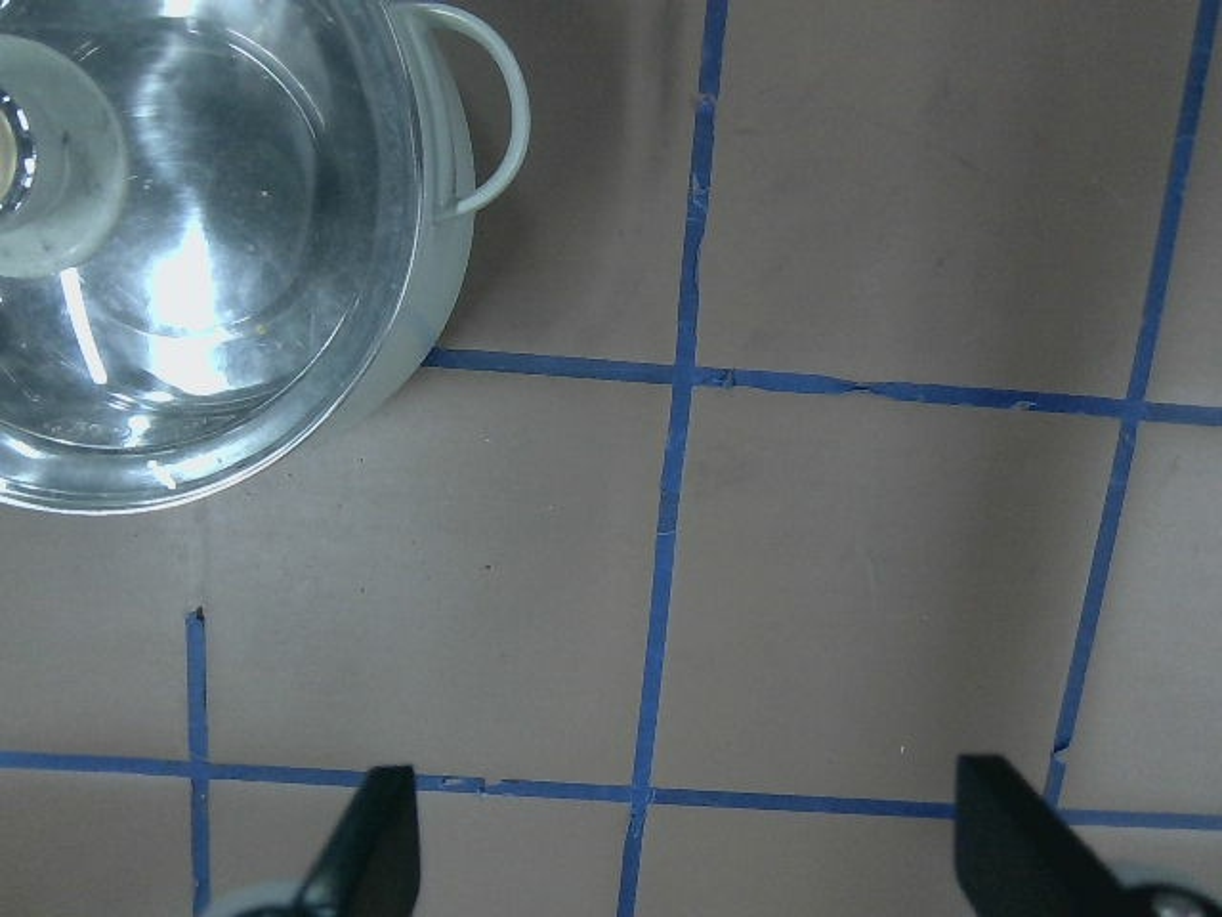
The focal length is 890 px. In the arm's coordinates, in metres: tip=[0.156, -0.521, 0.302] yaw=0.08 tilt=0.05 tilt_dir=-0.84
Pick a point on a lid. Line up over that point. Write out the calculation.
Lid: at (210, 157)
Spot straight below the gripper: (621, 482)
Offset right in the picture ≈ -0.172 m
Offset up in the picture ≈ 0.155 m
Picture right, in the arm's axes = (cos(yaw), sin(yaw)) = (cos(0.08), sin(0.08)) = (0.997, 0.080)
Picture up, in the arm's axes = (-sin(yaw), cos(yaw)) = (-0.080, 0.997)
Move = offset right · picture right + offset up · picture up = -0.172 · (0.997, 0.080) + 0.155 · (-0.080, 0.997) = (-0.184, 0.141) m
New position = tip + move = (0.156, -0.521) + (-0.184, 0.141) = (-0.028, -0.380) m
Distance to move = √((-0.184)² + 0.141²) = 0.232 m
Lined up before the move (within 0.02 m)? 0.232 ≥ 0.02, so no
